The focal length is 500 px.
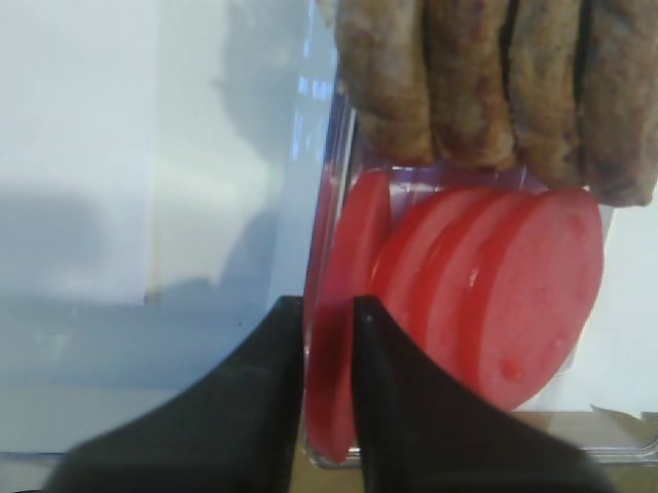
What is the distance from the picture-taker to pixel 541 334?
0.182 m

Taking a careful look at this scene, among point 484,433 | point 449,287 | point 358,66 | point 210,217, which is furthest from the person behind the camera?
point 210,217

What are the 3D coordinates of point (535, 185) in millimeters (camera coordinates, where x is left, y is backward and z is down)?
(-66, -163, -15)

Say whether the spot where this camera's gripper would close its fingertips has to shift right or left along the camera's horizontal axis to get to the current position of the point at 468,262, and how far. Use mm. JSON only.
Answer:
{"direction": "right", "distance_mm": 41}

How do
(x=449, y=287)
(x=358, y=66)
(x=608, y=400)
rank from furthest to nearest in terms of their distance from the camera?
(x=608, y=400)
(x=449, y=287)
(x=358, y=66)

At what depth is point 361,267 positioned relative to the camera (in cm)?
12.8

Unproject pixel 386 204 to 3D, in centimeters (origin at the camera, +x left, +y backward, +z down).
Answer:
(-1.5, -14.0, -0.7)

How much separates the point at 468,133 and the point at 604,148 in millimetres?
38

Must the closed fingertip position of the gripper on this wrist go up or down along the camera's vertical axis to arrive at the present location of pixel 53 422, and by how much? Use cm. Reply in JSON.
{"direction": "down", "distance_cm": 3.6}

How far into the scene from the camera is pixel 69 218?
0.161 m

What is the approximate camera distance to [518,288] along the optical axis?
0.162m

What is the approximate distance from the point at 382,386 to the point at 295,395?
3.0 centimetres

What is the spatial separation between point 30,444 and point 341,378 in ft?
0.340

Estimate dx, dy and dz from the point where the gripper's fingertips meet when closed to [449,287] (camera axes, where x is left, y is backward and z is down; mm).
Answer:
(-35, -25, -9)

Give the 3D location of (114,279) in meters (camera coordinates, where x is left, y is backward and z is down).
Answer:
(0.072, -0.168, 0.016)

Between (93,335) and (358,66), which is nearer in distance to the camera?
(358,66)

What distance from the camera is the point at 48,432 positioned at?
0.160 meters

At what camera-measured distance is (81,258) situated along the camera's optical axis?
164 mm

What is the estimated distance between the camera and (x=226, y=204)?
6.69 inches

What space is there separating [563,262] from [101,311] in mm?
161

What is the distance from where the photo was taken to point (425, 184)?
0.166 m

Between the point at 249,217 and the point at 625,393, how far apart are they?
0.628ft

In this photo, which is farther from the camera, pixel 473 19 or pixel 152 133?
pixel 152 133

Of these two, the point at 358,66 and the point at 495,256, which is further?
the point at 495,256

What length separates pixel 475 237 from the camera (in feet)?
0.494

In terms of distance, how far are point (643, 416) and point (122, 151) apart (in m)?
0.253

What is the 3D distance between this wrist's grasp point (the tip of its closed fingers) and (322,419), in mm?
25
